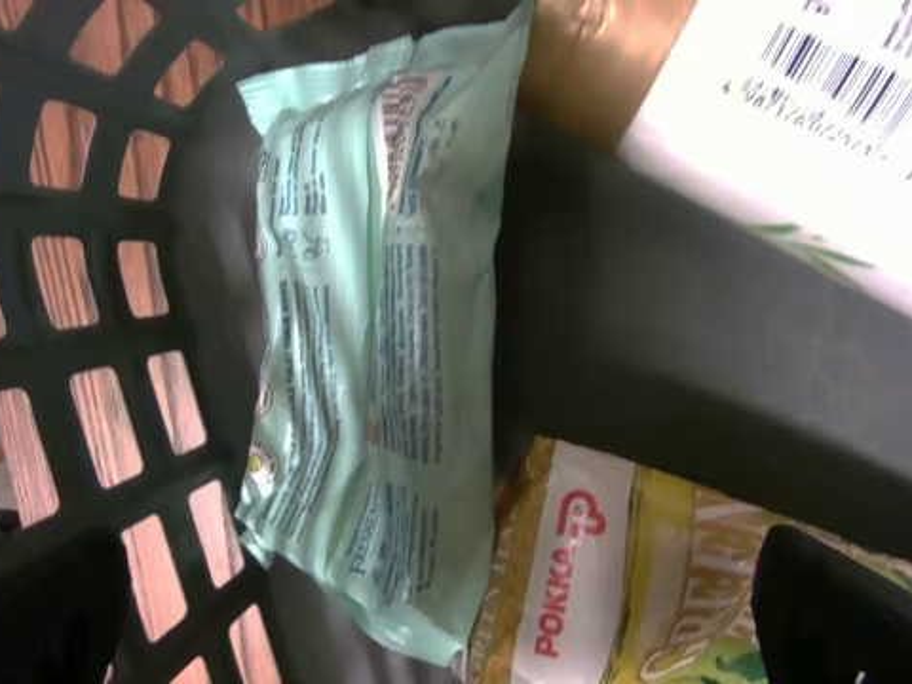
The gripper tips — how far from the barcode at <859, 84>? (Unit: cm) Round it. Just the number.
11

Looking at the wrist camera feed, what's the up/down separation between the green packet at <382, 124> and the gripper's pointing line? (Unit: cm) Round it.
up by 6

How deep is the green packet at <382, 124> relative to the fingertips, in the gripper's pointing direction? (Unit: cm) Round it. Just the number.
6

